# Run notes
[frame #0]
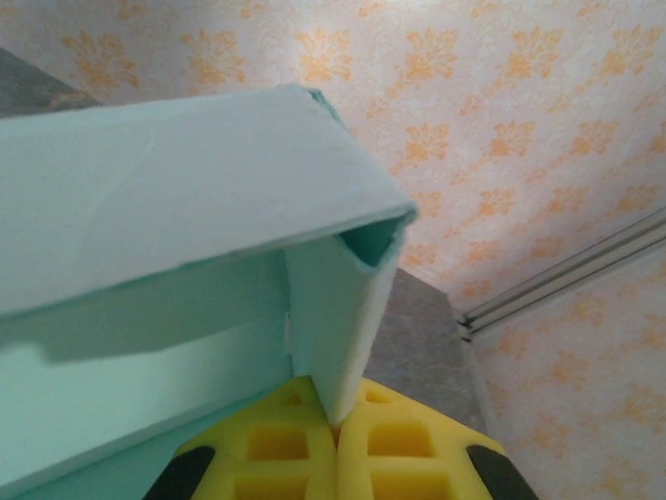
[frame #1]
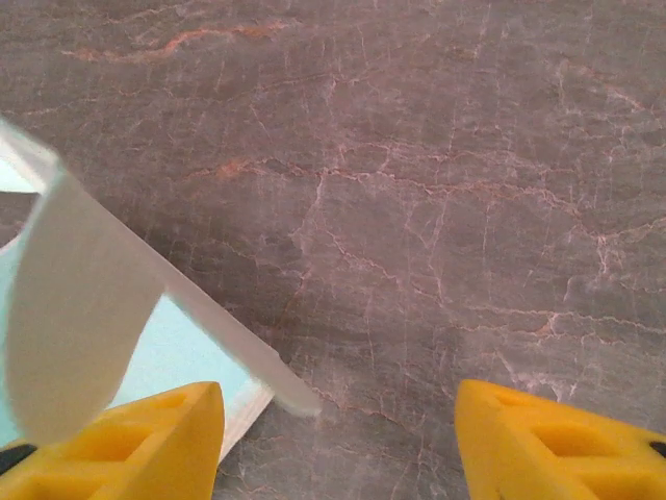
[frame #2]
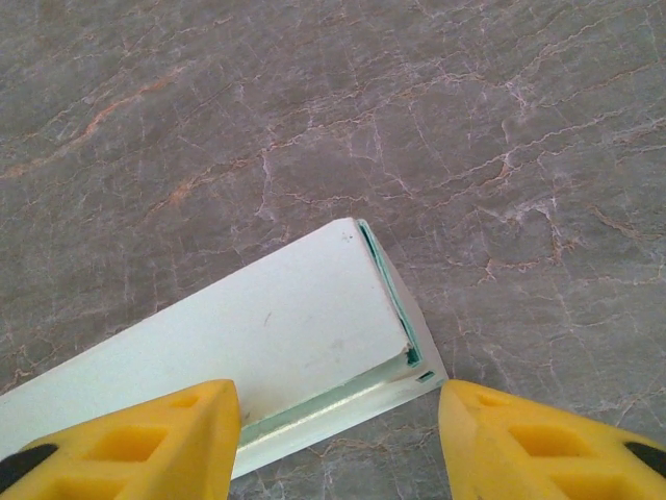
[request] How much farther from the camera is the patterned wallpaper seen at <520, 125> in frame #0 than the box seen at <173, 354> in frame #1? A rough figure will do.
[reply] 22 centimeters
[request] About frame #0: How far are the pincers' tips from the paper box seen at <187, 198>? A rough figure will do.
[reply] 6 centimeters
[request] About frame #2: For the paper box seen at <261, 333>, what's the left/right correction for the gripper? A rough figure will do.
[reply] left by 2 centimeters
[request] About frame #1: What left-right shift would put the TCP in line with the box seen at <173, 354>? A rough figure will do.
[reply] left by 8 centimeters
